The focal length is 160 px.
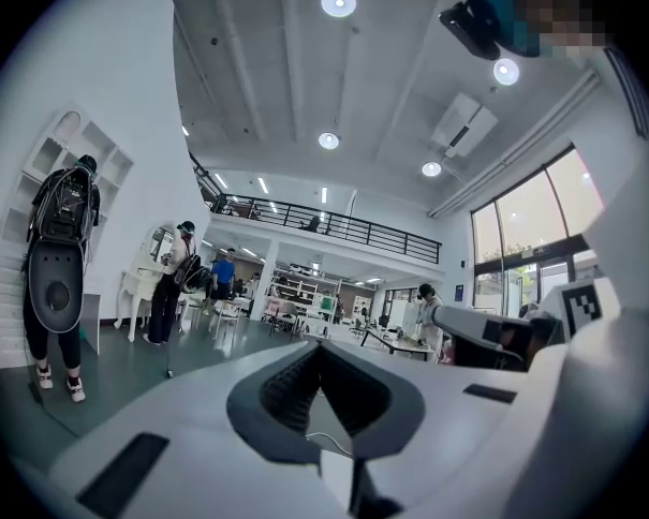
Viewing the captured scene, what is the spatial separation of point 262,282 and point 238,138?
6.060 m

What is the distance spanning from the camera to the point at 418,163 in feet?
15.627

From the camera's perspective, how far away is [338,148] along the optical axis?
5.247 metres

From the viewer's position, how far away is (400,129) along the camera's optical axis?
390.0 cm

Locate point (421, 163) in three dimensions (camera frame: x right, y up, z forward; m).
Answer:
(3.378, 3.339, 4.726)

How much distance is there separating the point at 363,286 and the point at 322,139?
5.905 m

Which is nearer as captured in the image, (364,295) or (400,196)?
(400,196)

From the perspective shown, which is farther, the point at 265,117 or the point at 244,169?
the point at 244,169

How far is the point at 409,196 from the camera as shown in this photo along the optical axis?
17.613 feet

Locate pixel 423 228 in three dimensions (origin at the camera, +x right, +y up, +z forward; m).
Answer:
(3.659, 1.135, 5.473)

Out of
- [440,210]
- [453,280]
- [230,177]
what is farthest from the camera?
[230,177]

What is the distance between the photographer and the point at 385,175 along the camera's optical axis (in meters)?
5.415

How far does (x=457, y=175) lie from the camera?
3825mm

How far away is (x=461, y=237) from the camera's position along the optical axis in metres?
4.241

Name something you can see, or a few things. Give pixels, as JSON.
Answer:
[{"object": "backpack", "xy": [57, 273]}]

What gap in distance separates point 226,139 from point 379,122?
20.015ft

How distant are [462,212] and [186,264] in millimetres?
6951

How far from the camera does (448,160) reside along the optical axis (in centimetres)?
388.9
